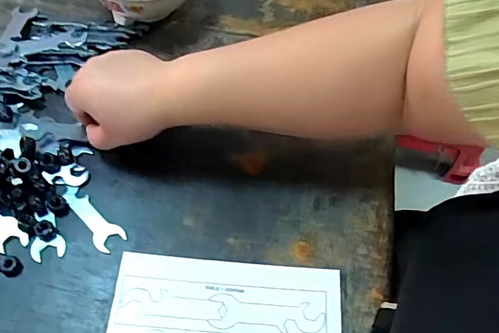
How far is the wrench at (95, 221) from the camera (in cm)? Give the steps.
Edge pixels: (71, 189), (122, 239)
True size across the view ≈ 6.7 cm
Size in pixels = √((122 - 71)² + (239 - 189)²) = 71 px
Focal length ≈ 440 px
Depth = focal length · true size / size in pixels = 440 · 6.7 / 71 = 41.5 cm
